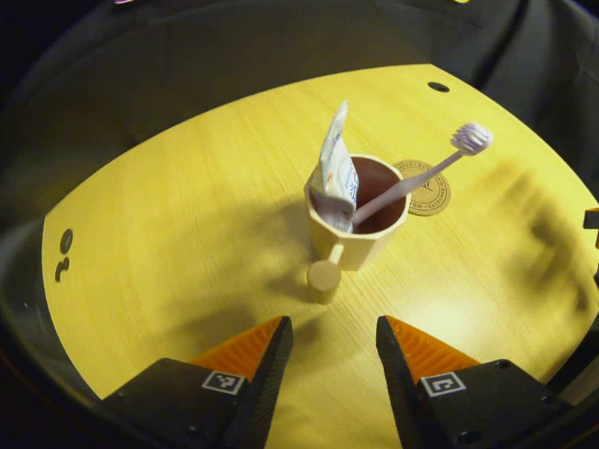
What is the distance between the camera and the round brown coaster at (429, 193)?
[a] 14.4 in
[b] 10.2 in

[b] 10.2 in

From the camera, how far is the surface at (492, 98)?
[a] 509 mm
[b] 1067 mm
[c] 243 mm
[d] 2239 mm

[a] 509 mm

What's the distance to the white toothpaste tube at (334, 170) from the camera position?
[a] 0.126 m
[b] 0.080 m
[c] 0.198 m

[a] 0.126 m

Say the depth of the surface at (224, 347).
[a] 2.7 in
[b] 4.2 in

[b] 4.2 in

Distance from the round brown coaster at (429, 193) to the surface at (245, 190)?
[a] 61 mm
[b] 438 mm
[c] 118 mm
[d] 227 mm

[d] 227 mm

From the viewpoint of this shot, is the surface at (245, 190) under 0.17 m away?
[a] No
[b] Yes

[a] No

